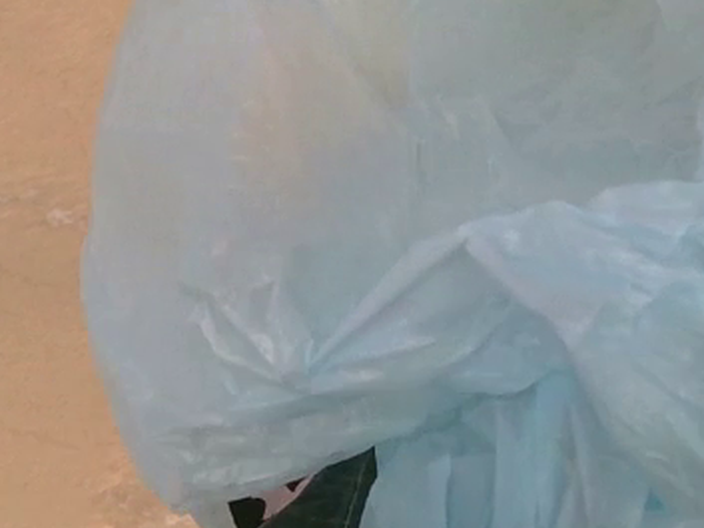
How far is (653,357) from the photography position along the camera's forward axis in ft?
0.288

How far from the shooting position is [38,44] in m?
0.302

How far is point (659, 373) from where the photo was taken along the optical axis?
0.288ft

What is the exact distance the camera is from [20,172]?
0.307m

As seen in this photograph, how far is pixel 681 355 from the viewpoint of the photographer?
0.087m

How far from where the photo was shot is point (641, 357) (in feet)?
0.289

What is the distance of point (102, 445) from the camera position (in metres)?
0.309

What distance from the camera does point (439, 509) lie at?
0.330 feet

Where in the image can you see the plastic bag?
(615,220)

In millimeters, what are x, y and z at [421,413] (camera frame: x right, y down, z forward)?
(9, 19, 106)
